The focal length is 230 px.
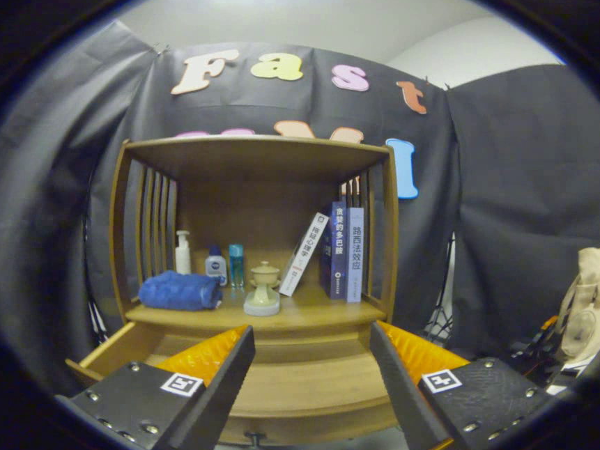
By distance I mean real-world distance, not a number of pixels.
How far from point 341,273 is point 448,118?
1226mm

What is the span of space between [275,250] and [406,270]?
22.55 inches

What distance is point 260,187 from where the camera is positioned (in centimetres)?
72.8

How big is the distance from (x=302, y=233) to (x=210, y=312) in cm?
41.4

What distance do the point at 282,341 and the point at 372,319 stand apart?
0.225m

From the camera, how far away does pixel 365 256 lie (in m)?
0.522

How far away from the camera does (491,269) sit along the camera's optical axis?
2.540 feet

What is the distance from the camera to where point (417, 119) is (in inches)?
36.49

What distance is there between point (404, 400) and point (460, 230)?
1.211m

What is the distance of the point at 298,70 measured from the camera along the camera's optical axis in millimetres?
803

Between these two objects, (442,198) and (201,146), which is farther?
(442,198)

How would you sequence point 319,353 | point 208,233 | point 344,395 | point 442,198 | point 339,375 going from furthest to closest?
1. point 442,198
2. point 208,233
3. point 319,353
4. point 339,375
5. point 344,395

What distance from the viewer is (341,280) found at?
53.3 cm

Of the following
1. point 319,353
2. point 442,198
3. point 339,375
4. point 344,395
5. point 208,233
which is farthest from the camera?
point 442,198

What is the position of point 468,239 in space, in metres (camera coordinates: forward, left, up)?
(0.918, -0.843, -0.066)

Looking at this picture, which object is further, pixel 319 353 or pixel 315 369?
pixel 319 353

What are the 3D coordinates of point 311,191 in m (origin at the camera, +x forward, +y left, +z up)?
(0.755, -0.039, 0.127)

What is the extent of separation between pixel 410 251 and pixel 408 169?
40.5 cm

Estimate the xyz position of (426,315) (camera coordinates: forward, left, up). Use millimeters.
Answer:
(994, -677, -551)

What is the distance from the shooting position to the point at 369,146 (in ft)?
1.367

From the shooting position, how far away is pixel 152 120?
2.172 feet

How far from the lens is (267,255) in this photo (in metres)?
0.724

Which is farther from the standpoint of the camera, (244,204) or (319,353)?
(244,204)
